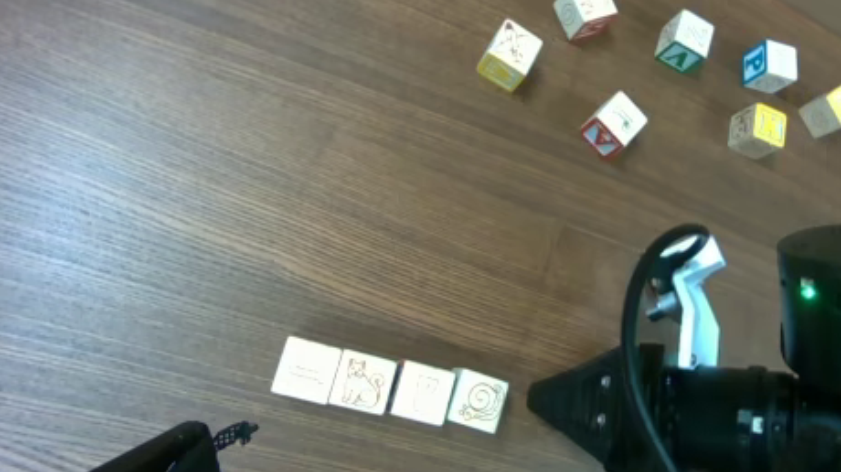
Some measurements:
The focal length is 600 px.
Seen from in front of a backlit sign showing this photo, does the yellow cube at x=757, y=125 appear to the left or right of the white cube at x=584, y=4? Right.
If a divider were set up midway between the white cube at x=584, y=4 and the yellow cube at x=757, y=125, which compartment would the white cube at x=584, y=4 end up in, from the camera's view: left or right? Left.
If you cropped rows off the bottom of the photo one at a time, which of the white cube at x=584, y=4 or the yellow cube at x=757, y=125 would disappear first? The yellow cube.
